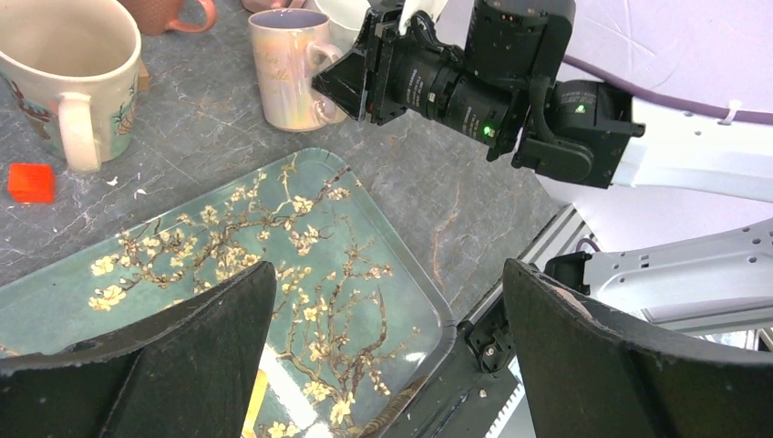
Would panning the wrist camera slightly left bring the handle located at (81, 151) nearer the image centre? yes
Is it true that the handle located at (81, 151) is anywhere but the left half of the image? no
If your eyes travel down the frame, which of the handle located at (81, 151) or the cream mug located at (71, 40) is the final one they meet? the handle
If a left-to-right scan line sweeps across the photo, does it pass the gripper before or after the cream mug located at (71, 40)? after
